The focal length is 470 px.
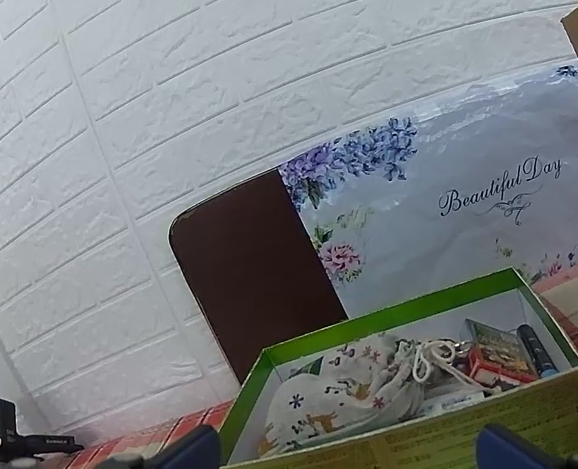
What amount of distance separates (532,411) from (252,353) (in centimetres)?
39.4

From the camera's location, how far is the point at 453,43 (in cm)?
51.3

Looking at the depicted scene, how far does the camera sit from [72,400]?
0.633 meters

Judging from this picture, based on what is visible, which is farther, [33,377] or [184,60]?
[33,377]

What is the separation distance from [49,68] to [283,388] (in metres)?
0.539

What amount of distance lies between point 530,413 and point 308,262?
344 mm

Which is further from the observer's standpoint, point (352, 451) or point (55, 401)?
point (55, 401)

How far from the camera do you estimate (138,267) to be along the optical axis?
0.591m

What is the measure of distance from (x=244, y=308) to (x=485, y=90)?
38.9 cm

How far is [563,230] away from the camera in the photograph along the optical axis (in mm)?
500

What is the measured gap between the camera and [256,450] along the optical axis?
37.0cm

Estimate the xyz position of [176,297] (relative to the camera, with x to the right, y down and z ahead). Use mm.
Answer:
(-146, 77, 591)

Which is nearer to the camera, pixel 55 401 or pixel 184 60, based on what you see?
pixel 184 60

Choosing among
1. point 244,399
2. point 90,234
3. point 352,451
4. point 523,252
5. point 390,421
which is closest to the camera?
point 352,451

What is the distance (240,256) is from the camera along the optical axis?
557 millimetres

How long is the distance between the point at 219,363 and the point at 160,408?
121 millimetres

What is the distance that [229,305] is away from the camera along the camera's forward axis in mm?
567

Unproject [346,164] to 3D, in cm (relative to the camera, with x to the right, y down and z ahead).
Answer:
(6.3, -8.0, 52.4)

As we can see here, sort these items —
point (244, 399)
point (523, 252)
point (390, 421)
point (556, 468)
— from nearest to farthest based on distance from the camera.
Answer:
1. point (556, 468)
2. point (390, 421)
3. point (244, 399)
4. point (523, 252)

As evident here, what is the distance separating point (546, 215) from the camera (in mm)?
501

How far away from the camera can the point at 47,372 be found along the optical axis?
632mm

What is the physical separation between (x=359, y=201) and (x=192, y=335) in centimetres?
27.3

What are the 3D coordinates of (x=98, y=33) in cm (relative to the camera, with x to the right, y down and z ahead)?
(-25.9, -27.8, 55.5)
